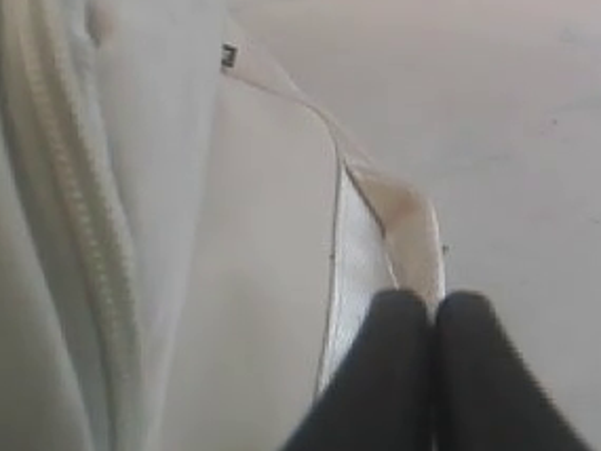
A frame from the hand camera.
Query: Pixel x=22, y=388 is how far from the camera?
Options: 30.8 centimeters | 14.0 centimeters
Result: 14.0 centimeters
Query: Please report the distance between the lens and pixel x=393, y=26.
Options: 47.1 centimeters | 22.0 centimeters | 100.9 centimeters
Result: 47.1 centimeters
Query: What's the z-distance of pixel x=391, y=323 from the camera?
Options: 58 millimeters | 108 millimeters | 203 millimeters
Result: 108 millimeters
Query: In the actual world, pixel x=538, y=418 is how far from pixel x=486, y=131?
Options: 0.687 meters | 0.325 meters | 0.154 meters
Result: 0.325 meters
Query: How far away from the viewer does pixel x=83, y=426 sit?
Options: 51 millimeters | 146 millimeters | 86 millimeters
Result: 146 millimeters
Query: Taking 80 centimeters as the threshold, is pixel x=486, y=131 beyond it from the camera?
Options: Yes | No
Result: No
